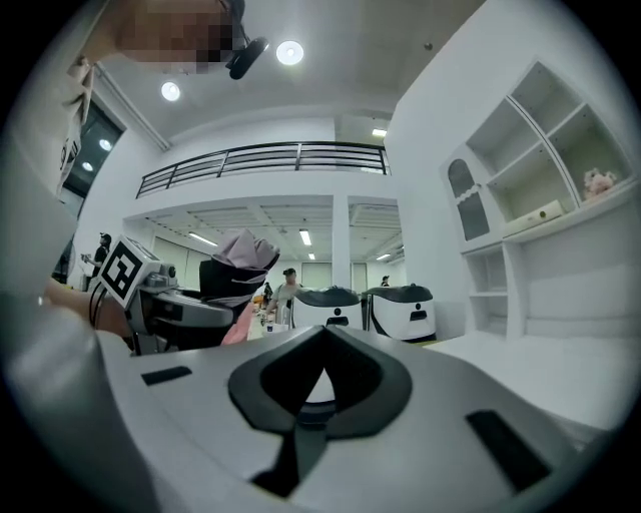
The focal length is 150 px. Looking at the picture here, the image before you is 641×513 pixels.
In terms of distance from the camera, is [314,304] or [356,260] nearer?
[314,304]

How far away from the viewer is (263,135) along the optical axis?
2594mm

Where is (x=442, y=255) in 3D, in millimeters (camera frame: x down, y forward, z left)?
(24, 1190, -1094)

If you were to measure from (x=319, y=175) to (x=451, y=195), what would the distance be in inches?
68.13

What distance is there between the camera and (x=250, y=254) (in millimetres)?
175

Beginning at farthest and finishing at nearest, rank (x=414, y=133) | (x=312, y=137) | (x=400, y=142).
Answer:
(x=312, y=137) → (x=400, y=142) → (x=414, y=133)

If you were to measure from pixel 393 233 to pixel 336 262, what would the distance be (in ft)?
8.56

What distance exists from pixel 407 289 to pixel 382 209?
2.00 meters

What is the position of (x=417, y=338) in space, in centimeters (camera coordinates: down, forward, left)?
(65.4, 97.0, -72.0)

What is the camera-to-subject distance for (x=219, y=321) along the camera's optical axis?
0.14m

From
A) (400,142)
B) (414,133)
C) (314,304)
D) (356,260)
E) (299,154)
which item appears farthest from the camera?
(356,260)

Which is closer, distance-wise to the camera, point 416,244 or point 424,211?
point 424,211

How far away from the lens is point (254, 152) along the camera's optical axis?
7.670 feet

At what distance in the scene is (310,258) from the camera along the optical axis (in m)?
5.22

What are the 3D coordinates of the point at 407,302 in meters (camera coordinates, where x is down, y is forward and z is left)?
(0.370, 1.037, -0.634)

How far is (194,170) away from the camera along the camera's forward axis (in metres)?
2.27

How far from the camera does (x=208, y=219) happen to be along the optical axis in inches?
120.35

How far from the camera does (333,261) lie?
187.6 centimetres

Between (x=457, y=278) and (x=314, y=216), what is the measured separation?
263.1cm

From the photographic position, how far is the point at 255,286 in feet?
0.61

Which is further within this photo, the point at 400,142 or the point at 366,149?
the point at 366,149

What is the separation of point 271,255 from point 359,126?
4.13 m

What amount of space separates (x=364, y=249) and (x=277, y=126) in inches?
171.55
